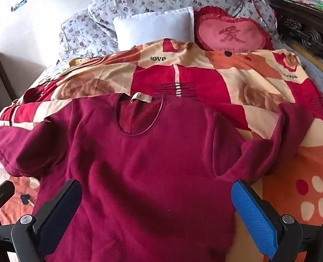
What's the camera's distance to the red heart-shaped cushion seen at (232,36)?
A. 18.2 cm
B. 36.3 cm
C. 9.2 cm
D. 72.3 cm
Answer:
D
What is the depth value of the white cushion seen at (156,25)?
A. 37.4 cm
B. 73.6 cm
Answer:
B
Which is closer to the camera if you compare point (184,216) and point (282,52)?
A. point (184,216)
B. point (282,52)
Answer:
A
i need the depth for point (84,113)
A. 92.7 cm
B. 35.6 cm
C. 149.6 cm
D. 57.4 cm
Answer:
B
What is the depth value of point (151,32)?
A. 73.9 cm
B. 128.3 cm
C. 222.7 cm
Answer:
A
